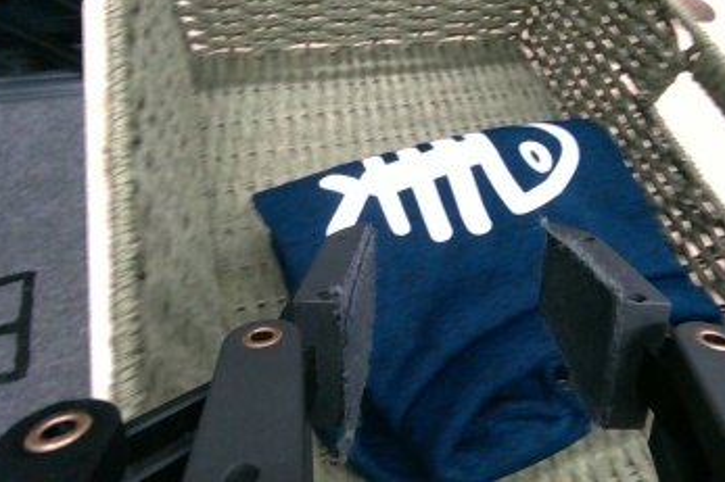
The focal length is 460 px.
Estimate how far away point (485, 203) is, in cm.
23.1
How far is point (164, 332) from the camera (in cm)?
13.1
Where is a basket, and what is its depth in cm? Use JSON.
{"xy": [276, 80], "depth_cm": 31.9}
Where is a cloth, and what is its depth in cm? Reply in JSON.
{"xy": [471, 414], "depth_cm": 17.0}
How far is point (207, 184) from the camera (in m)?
0.268
